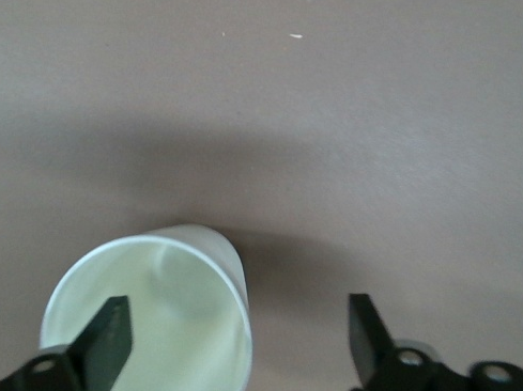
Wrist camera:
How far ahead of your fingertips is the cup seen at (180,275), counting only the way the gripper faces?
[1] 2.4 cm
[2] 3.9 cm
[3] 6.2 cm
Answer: 3
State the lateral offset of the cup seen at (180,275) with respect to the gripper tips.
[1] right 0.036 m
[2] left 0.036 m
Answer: 2
